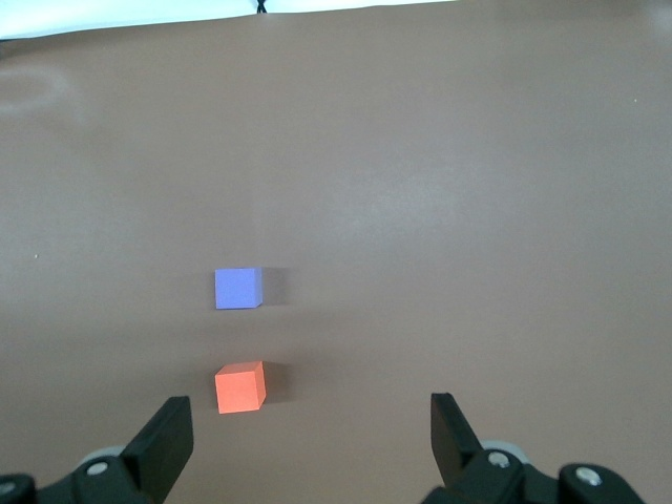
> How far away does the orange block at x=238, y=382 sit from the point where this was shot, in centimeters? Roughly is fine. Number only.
62
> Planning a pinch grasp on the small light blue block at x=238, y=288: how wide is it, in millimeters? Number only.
69
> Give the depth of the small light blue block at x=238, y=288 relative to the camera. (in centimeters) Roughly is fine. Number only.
61
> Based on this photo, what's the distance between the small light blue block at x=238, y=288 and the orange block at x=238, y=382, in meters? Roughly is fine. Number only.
0.14
